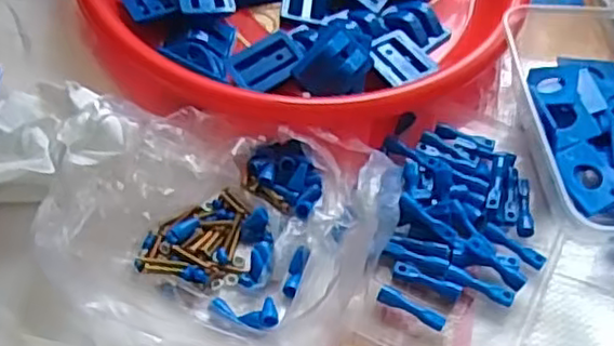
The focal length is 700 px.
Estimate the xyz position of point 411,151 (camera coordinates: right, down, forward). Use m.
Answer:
(0.061, -0.011, 0.415)

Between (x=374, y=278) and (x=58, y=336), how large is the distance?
0.17m

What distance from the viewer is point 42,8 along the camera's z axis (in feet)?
1.64

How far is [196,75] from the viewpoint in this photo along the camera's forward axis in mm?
428

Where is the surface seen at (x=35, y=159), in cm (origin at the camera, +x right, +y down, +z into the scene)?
(-14.6, -0.7, 38.0)

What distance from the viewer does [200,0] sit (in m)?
0.47

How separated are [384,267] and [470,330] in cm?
5.6

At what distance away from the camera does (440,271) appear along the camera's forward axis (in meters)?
0.38

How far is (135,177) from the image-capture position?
1.222 feet

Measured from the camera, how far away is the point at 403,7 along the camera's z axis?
1.619ft

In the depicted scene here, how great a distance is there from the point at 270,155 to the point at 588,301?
0.20 metres

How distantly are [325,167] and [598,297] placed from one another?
0.544 feet

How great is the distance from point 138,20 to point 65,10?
0.231 feet

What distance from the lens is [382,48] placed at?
0.46 meters

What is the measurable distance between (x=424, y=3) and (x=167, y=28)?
17.2 centimetres

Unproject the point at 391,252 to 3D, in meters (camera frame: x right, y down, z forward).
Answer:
(0.046, 0.044, 0.382)

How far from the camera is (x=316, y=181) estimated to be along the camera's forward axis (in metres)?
0.40

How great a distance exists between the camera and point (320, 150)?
401mm
